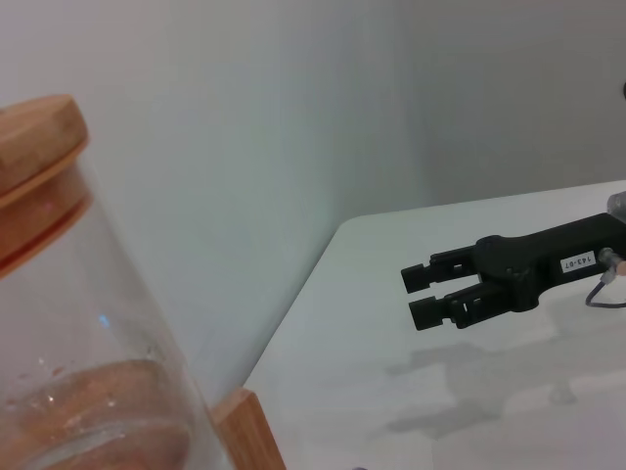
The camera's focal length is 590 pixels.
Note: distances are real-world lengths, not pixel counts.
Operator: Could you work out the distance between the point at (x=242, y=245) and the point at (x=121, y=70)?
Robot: 7.2 in
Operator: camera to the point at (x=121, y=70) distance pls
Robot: 16.3 in
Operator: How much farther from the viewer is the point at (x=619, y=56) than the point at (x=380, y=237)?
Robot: 6.0 in
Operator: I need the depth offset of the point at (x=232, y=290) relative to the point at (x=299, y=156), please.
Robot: -4.6 in
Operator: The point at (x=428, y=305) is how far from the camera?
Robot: 14.0 in
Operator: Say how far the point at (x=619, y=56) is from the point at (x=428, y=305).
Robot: 25.6 in
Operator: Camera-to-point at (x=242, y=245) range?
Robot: 20.9 in
